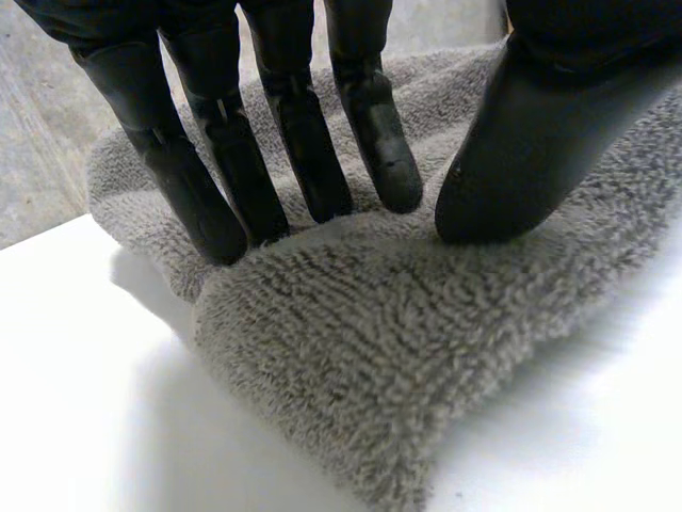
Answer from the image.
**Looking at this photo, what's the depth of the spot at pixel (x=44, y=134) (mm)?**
484 millimetres

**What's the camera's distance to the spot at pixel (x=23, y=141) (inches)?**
18.6 inches

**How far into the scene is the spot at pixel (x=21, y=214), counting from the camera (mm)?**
479 millimetres

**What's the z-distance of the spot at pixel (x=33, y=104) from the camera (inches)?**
18.7 inches

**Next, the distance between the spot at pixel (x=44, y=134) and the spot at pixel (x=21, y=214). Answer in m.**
0.097 metres

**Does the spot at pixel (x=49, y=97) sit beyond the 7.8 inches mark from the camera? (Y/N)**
Y

